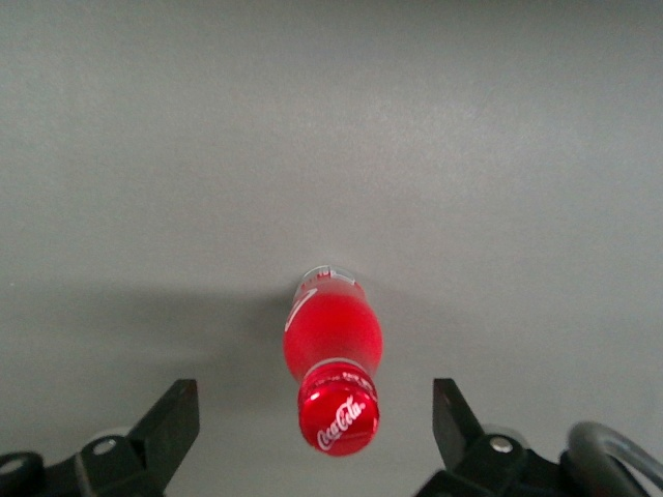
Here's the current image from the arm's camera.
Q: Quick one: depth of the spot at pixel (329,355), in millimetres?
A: 168 millimetres
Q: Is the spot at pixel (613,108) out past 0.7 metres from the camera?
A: nope
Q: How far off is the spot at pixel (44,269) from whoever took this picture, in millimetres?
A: 297 millimetres
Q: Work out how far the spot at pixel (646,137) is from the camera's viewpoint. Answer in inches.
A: 12.1 inches
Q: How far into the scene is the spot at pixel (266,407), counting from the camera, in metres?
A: 0.319 metres
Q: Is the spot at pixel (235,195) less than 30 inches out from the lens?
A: yep
